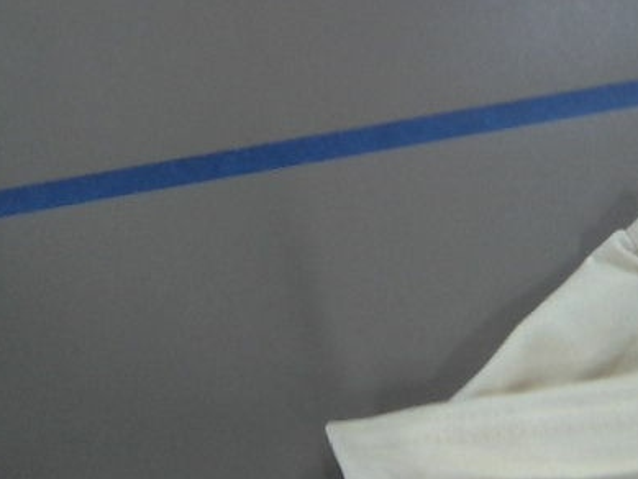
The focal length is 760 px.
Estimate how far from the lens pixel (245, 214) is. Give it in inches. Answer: 10.2
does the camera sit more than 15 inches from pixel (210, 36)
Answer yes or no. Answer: no
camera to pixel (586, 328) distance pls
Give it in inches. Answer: 9.4
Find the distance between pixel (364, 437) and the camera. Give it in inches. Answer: 9.3
